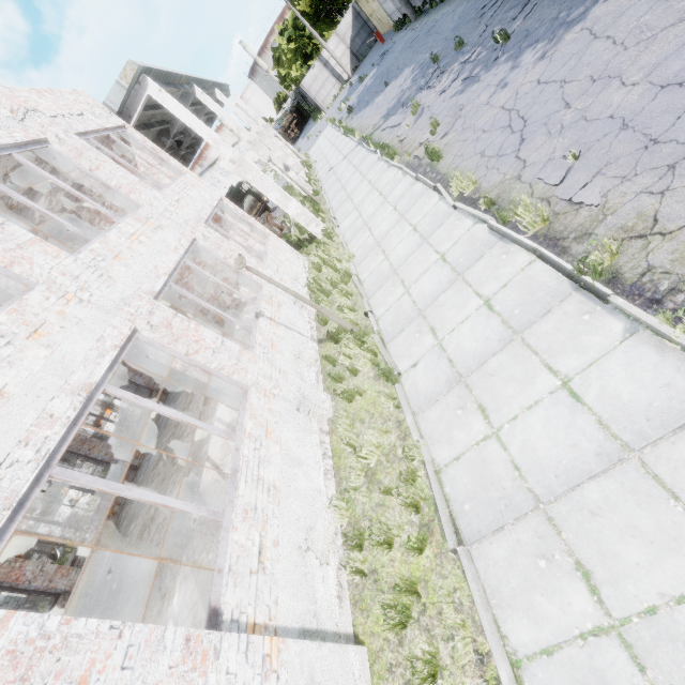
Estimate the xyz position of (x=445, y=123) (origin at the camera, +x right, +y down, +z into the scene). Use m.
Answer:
(3.21, -6.81, 10.65)

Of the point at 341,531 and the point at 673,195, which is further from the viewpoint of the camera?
the point at 341,531

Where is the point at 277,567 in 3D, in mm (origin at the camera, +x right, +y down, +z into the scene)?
(-837, 2911, 4426)

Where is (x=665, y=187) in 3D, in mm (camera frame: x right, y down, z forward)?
(4030, -1931, 4277)

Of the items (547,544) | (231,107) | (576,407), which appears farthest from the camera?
(231,107)

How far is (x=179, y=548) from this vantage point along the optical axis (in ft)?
23.4

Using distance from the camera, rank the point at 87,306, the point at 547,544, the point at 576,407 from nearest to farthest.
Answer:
the point at 547,544 → the point at 576,407 → the point at 87,306

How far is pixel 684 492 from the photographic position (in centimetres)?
286

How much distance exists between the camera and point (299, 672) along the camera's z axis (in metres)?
3.59

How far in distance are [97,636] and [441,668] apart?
10.5 ft

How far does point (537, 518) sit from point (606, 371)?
1.74m

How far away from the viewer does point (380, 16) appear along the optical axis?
31.1m

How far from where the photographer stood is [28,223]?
9984 millimetres

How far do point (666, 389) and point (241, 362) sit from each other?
19.6 ft

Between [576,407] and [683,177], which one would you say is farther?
[683,177]

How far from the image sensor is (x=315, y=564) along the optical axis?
190 inches

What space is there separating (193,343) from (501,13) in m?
14.8

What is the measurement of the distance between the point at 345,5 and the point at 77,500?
53.5m

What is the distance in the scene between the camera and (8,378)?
3.80 m

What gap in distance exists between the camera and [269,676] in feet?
11.1

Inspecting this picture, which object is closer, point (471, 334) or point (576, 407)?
point (576, 407)

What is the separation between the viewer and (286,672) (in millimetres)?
3506

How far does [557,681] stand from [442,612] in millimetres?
1175
